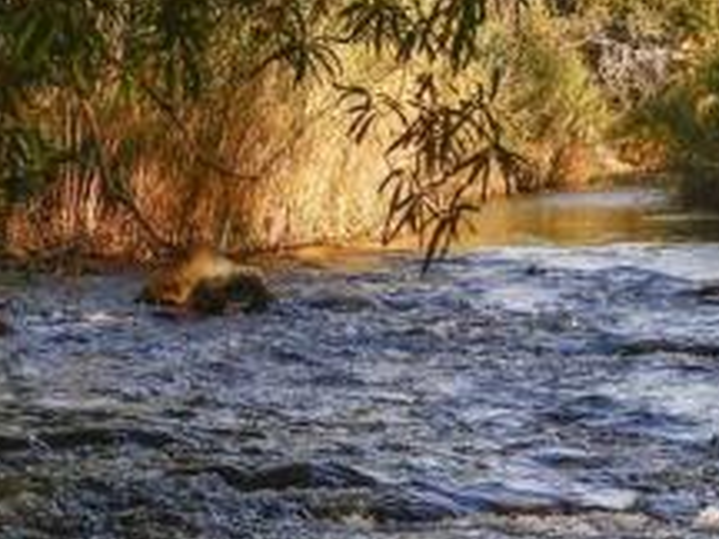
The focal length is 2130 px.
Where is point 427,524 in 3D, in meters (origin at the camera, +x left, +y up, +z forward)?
(-0.29, -1.07, 8.97)

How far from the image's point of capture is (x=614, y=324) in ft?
50.7

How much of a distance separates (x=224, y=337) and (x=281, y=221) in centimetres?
611

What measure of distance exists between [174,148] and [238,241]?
133cm

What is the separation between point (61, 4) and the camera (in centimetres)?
513

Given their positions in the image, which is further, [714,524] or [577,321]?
[577,321]

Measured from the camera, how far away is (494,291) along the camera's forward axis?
689 inches

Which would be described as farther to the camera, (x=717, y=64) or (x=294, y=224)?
(x=717, y=64)

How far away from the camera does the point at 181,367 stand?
42.6 ft

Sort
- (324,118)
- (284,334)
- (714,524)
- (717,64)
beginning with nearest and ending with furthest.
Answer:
(714,524) < (284,334) < (324,118) < (717,64)

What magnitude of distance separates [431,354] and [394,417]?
2.50m

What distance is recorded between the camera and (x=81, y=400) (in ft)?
38.4

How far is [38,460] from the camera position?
999cm

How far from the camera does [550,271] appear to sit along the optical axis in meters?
19.2

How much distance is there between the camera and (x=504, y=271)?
62.9 ft

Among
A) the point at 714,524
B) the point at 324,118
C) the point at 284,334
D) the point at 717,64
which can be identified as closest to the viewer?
the point at 714,524

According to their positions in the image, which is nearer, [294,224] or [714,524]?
[714,524]

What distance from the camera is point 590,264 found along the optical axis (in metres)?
19.9

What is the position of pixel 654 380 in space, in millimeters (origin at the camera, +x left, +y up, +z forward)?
(-1774, -672, 12767)

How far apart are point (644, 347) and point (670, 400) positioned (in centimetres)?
221

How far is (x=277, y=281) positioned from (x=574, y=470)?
8027mm

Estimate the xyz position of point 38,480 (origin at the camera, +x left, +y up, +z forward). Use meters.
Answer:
(1.41, -0.93, 9.54)

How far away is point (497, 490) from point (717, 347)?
485cm
